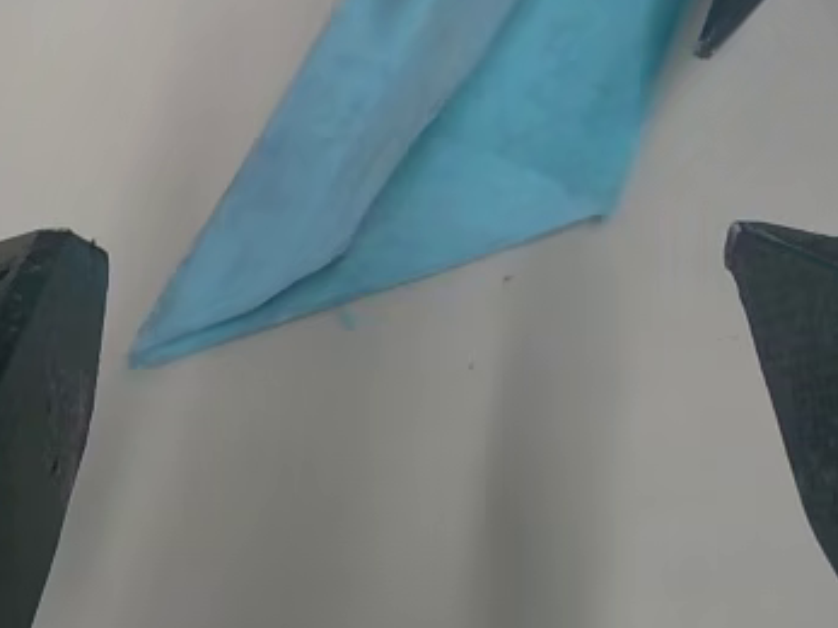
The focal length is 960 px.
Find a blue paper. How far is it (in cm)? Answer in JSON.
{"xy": [457, 121], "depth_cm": 20.2}
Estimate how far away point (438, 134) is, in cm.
20.1
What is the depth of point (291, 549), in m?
0.166
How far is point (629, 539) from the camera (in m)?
0.162
